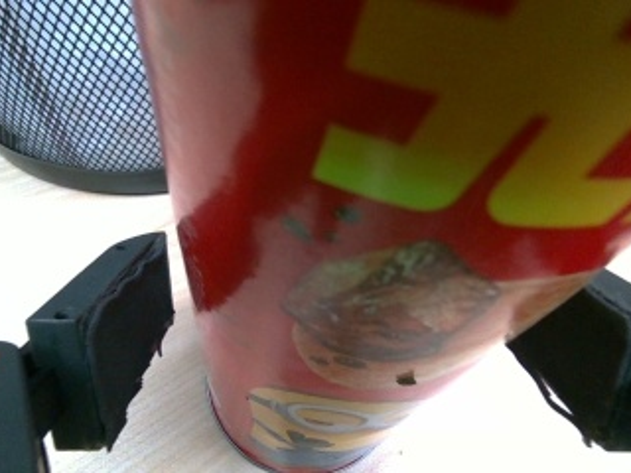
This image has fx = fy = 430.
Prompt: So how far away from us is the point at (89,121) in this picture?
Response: About 16.4 cm.

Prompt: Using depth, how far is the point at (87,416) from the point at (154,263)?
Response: Around 3.0 cm.

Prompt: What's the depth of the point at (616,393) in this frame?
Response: It's 6.9 cm away.

